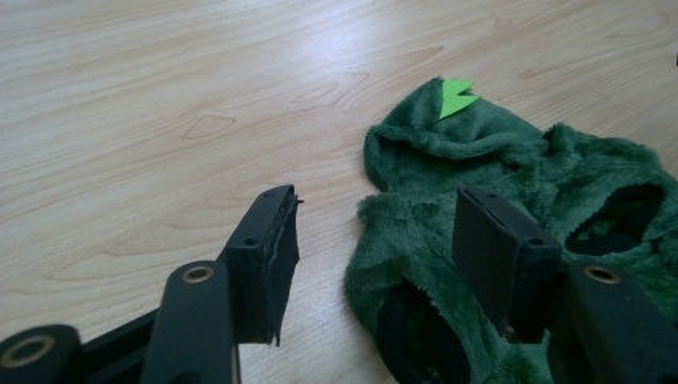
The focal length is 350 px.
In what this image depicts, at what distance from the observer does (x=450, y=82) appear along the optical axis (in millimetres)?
219

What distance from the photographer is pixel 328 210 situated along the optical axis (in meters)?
0.185

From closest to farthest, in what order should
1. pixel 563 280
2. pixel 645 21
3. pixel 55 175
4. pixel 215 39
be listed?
pixel 563 280 < pixel 55 175 < pixel 215 39 < pixel 645 21

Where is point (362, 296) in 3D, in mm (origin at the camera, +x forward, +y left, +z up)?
(151, -11, -46)

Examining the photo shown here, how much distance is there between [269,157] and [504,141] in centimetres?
13.3

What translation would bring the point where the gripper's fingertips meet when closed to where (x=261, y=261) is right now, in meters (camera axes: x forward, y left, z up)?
(-0.041, 0.026, -0.008)

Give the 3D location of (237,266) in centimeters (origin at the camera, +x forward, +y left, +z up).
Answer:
(7.2, 2.1, -1.6)

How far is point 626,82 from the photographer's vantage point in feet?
0.888

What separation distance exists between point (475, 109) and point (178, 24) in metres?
0.215

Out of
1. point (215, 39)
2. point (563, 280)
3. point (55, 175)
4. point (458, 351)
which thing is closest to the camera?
point (563, 280)

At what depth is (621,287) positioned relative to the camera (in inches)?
2.41

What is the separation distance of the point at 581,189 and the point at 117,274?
0.225 meters

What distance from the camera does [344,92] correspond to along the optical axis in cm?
23.2

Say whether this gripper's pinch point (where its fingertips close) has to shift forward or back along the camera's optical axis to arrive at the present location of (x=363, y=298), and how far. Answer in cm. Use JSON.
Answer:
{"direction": "forward", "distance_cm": 3.8}

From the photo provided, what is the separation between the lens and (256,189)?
18.6 cm

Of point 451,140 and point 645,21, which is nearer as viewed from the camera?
point 451,140

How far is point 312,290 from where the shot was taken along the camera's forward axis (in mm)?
162

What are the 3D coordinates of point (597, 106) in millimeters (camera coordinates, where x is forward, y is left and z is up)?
(252, -191, 62)

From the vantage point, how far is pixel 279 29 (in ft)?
0.849

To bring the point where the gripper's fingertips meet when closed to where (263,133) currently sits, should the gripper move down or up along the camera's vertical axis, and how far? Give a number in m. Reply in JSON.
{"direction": "up", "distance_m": 0.041}

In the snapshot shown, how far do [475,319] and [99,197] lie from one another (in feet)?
0.606

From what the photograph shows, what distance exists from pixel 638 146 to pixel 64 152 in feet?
1.003

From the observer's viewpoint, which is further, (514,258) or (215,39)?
(215,39)

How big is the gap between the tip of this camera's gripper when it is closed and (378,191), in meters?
0.083

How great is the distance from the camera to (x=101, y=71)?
21.9cm

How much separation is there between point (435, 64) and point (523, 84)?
0.067 m

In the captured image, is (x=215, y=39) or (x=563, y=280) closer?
(x=563, y=280)
